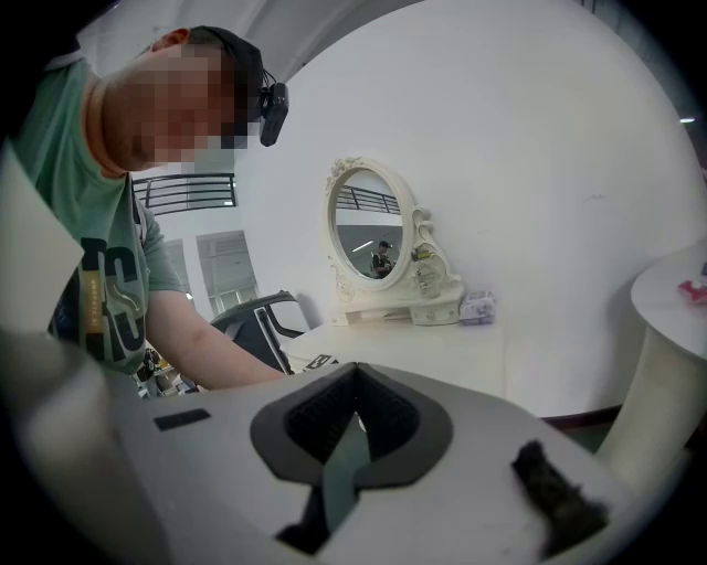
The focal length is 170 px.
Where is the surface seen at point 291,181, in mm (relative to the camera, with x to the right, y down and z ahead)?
(-521, -805, 1147)

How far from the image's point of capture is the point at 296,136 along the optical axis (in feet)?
3.228

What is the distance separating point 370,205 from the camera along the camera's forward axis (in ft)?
2.530

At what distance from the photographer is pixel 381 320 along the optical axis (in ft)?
2.587

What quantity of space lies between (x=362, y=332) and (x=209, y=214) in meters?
3.046

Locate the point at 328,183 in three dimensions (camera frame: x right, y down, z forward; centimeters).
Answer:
(-15.9, -55.5, 84.1)

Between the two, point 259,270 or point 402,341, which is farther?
point 259,270

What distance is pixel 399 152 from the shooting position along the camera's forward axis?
58.5 centimetres

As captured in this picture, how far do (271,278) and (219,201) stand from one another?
208.9cm

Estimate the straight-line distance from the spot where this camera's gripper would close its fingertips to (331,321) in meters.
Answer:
0.868

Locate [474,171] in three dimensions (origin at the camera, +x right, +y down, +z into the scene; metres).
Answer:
(0.402, -0.385, 0.440)

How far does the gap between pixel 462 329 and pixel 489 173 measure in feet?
1.712

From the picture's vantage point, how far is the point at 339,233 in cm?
95.3

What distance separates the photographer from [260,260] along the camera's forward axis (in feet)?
6.820

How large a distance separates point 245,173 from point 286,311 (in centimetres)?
225.3

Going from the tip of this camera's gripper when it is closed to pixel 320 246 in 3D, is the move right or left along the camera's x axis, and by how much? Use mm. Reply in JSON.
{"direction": "left", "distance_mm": 232}

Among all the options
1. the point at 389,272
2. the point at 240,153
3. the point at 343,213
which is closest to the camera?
the point at 389,272

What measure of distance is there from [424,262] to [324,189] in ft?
2.521

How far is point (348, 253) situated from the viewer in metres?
0.947

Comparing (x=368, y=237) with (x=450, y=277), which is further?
(x=368, y=237)

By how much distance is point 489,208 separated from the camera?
0.446 meters

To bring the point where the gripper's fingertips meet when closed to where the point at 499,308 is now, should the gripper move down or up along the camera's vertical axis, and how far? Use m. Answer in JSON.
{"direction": "down", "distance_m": 0.038}

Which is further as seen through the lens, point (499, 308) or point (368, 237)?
point (368, 237)

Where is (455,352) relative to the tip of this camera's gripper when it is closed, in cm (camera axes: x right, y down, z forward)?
(24.9, 11.7, 25.4)

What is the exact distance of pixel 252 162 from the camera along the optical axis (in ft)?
5.510

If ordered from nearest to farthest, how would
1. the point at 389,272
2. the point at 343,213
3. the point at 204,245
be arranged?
the point at 389,272 → the point at 343,213 → the point at 204,245

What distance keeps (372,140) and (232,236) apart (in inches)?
115.06
